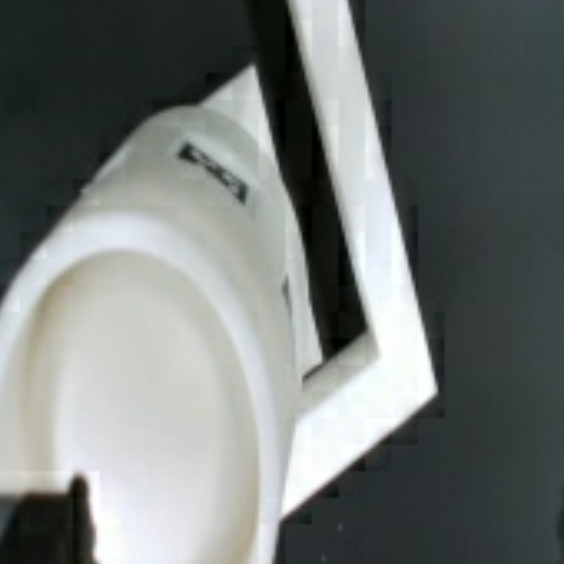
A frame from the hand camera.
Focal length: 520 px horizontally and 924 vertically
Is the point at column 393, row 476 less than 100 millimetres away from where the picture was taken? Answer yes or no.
No.
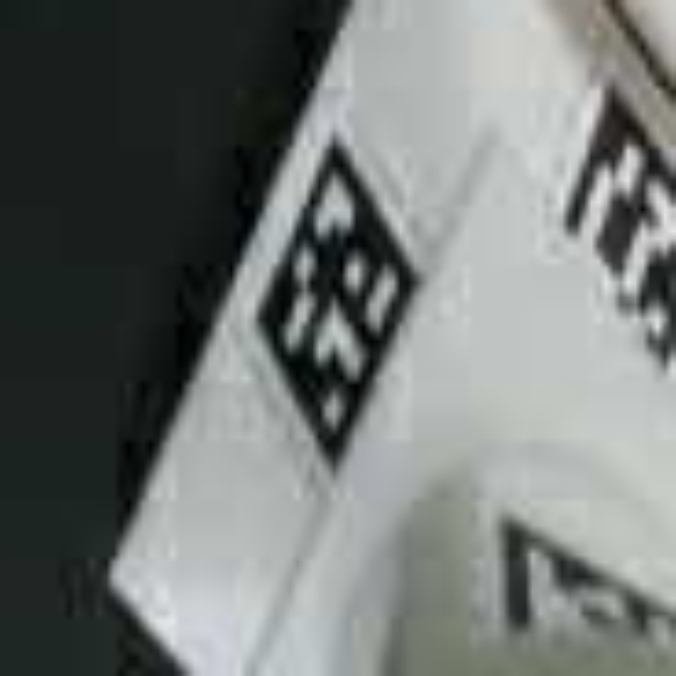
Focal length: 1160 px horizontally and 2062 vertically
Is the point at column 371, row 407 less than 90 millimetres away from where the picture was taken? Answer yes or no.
No.
